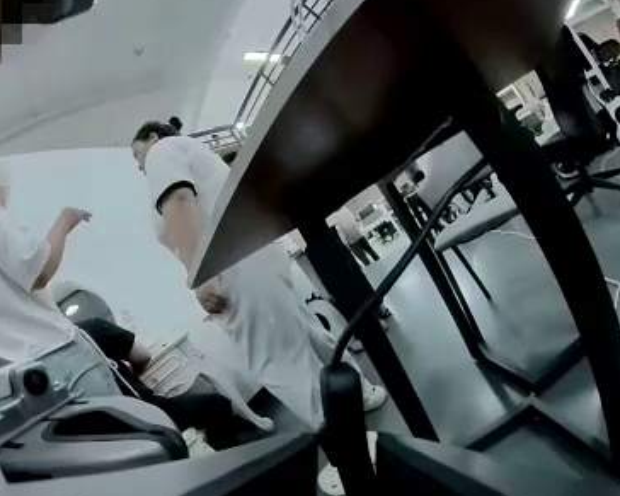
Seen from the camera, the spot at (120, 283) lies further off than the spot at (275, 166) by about 134 cm.
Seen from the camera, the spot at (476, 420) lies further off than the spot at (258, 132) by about 32 cm.
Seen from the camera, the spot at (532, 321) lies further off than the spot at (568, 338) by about 18 cm.
